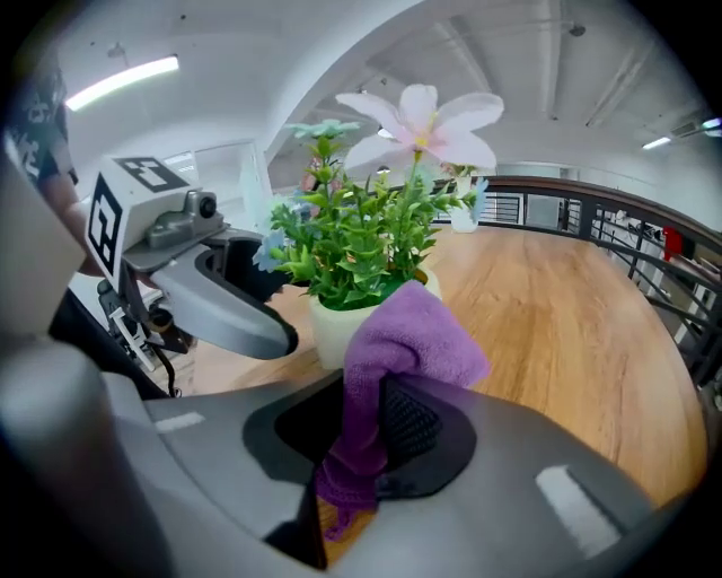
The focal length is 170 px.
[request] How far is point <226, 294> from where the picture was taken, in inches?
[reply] Somewhere near 3.0 inches.
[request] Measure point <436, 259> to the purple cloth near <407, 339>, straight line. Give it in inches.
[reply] My estimate is 13.2 inches.
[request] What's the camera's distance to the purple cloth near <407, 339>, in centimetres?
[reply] I'd estimate 9.3 centimetres.
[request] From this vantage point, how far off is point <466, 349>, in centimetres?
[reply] About 8.9 centimetres from the camera.
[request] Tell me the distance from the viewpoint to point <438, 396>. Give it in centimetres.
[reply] Roughly 6.2 centimetres from the viewpoint.
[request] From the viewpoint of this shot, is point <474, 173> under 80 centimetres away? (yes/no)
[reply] Yes
